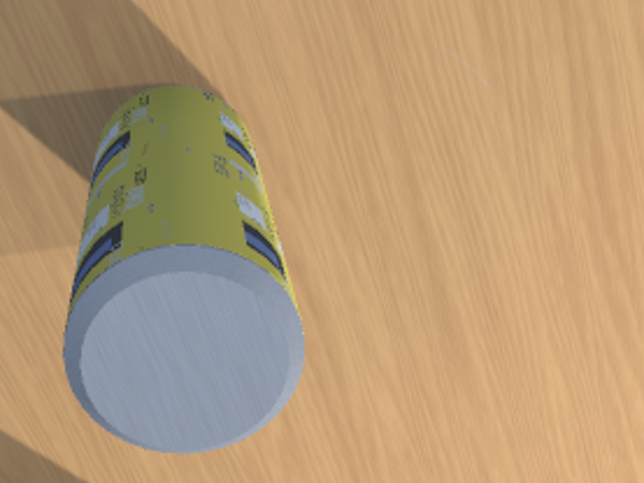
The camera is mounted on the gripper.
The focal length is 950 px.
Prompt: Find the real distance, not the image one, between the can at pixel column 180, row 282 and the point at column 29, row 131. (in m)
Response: 0.14 m or so.

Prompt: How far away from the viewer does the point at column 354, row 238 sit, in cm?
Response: It's 35 cm away.

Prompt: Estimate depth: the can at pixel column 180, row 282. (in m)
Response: That's 0.19 m.

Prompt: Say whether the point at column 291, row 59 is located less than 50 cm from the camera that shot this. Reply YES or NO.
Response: YES.

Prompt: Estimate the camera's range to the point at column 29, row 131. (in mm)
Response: 310 mm or so.

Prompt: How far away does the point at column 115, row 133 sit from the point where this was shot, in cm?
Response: Roughly 28 cm.

